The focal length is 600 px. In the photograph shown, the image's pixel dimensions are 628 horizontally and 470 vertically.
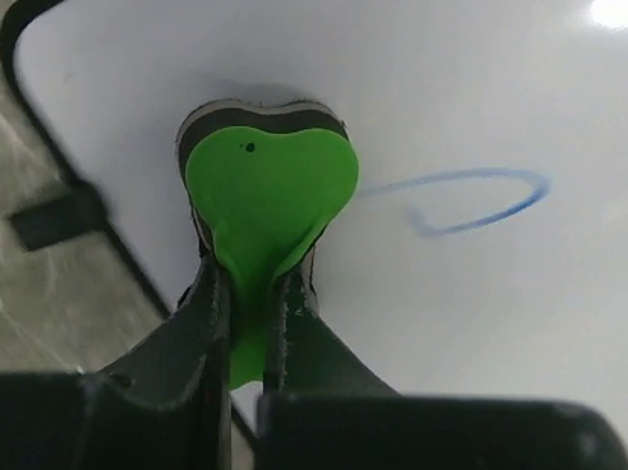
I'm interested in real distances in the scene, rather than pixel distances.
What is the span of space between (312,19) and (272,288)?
0.316 ft

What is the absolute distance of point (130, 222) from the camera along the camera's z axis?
0.200 m

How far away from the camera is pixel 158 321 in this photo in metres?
0.211

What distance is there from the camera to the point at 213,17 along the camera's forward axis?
0.175 metres

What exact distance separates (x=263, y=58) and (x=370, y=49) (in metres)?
0.033

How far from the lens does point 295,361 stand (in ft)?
0.276

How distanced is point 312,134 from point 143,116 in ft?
0.281

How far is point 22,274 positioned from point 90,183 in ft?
0.120

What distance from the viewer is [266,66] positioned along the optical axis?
0.181 meters

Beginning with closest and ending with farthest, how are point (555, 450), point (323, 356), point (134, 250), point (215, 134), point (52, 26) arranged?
point (555, 450) → point (323, 356) → point (215, 134) → point (52, 26) → point (134, 250)

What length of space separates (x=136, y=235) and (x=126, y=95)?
0.048m

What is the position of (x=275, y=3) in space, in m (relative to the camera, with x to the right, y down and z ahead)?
(-0.011, -0.069, 0.175)

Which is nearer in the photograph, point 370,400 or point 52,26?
point 370,400

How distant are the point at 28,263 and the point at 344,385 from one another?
0.147 m

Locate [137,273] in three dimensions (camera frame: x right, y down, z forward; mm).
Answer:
(-61, 13, 205)

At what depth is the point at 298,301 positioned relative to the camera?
11.1 centimetres

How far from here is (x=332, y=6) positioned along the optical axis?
176 mm

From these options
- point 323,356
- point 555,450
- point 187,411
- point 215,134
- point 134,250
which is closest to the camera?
point 555,450

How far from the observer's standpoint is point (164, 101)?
7.28 inches

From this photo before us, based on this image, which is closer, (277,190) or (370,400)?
(370,400)

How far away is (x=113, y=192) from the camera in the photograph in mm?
196

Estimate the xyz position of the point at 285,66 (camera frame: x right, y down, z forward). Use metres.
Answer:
(-0.009, -0.052, 0.181)
